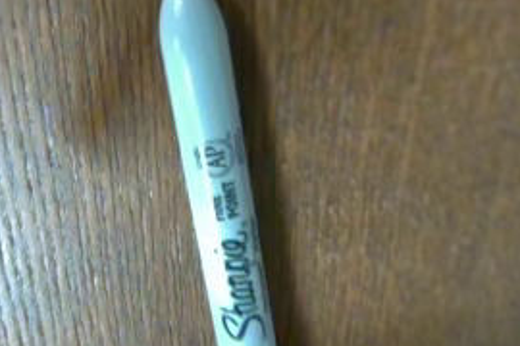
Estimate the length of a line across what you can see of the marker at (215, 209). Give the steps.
Real size ≈ 1.1 cm
Endpoints: (192, 213), (251, 203)
Apparent size = √((251 − 192)² + (213 − 203)²) = 60 px
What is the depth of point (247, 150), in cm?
12.3
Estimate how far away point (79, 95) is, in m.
0.113
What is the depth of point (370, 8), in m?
0.114
